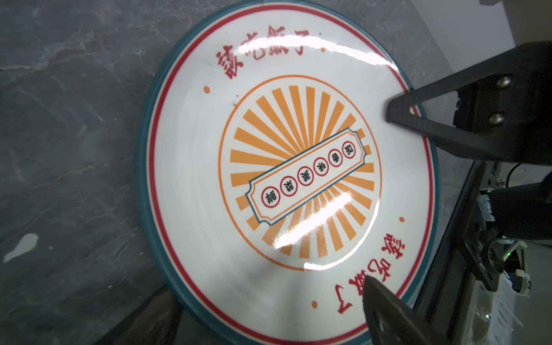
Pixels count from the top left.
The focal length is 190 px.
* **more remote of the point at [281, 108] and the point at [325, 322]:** the point at [281, 108]
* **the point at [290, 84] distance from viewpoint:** 14 cm
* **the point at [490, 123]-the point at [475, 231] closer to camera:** the point at [490, 123]
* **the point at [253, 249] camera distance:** 11 cm
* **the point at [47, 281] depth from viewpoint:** 8 cm
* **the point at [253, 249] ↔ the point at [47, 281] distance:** 9 cm
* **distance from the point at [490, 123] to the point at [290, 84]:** 14 cm
